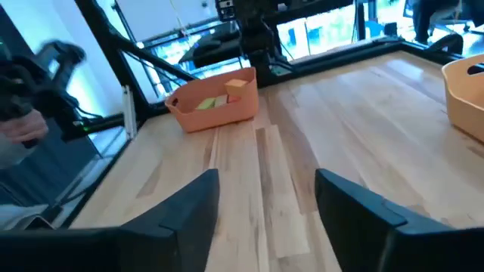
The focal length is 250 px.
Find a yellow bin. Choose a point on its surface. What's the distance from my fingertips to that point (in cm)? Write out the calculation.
Where the fingertips would meet: at (271, 178), depth: about 10.9 cm
Yellow bin: at (465, 90), depth: about 34.5 cm
Ahead = object depth - fingertip depth = 34.5 - 10.9 = 23.6 cm
Right of the fingertips: about 29.7 cm
Down from the fingertips: about -8.4 cm
Distance = sqrt(ahead^2 + right^2 + down^2) = sqrt(23.6^2 + 29.7^2 + (-8.4)^2) = 38.9 cm
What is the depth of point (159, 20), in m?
2.90
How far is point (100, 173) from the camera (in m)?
0.51
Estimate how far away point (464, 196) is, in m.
0.26
